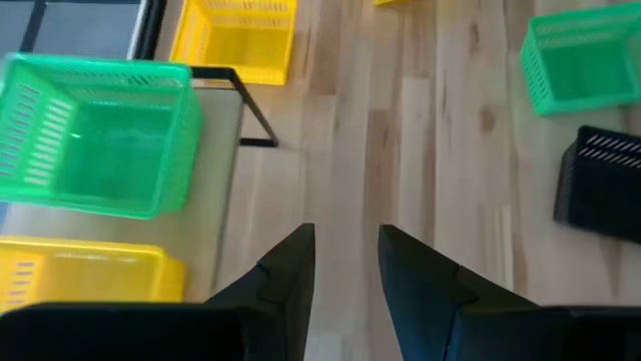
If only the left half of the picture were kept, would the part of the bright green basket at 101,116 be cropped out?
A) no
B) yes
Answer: A
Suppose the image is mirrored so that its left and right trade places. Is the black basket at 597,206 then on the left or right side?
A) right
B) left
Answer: B
